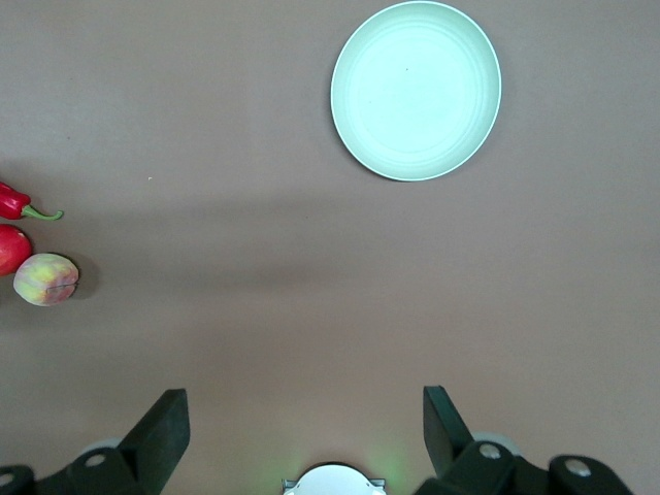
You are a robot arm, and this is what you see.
[request] Distance of the spot at (295,336) relative to the green plate @ (416,91)?
[A] 71 cm [B] 41 cm
[reply] [B]
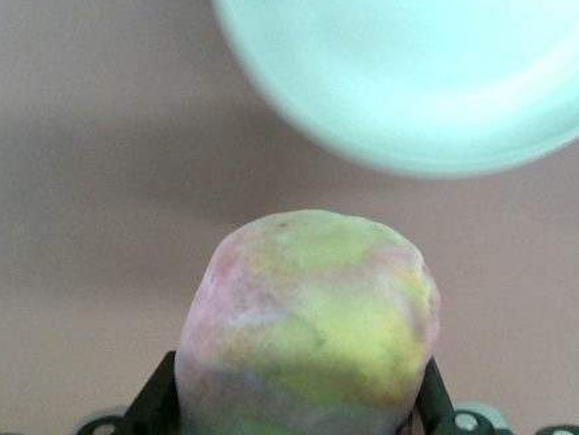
[request] Distance of the spot at (404,215) relative to the yellow-green fruit @ (310,348)?
[A] 14 cm [B] 6 cm [C] 20 cm [D] 9 cm
[reply] [C]
